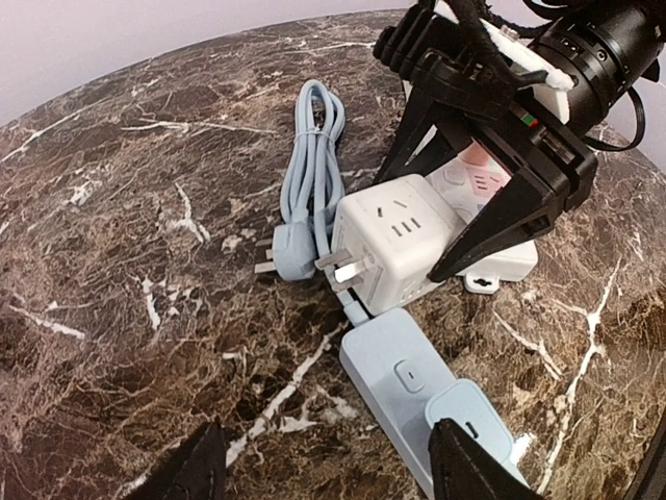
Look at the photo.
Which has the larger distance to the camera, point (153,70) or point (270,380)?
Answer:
point (153,70)
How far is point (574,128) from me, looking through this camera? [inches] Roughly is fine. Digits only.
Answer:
6
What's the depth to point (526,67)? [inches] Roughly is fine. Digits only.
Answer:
4
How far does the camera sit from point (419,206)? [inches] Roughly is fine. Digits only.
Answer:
7
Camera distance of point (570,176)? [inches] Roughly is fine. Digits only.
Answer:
5
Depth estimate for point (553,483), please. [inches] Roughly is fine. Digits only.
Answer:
6
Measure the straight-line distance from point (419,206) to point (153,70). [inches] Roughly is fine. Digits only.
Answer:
16
